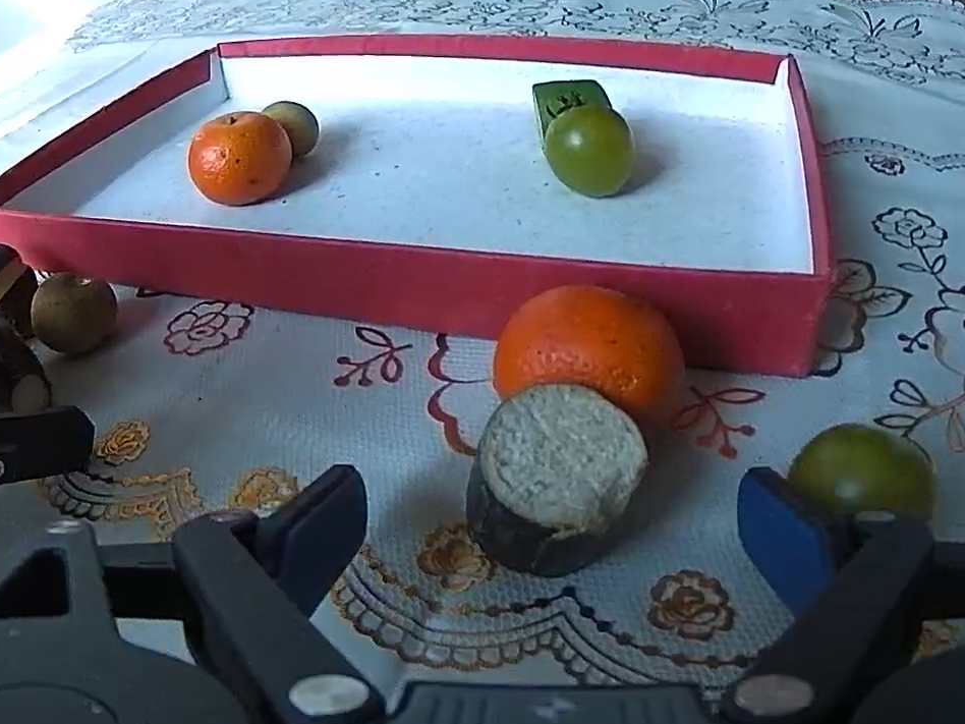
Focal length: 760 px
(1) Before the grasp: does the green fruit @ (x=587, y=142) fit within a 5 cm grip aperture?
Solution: yes
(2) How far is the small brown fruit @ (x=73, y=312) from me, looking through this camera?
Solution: 20.7 cm
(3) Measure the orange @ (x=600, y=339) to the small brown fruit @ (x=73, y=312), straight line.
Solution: 16.9 cm
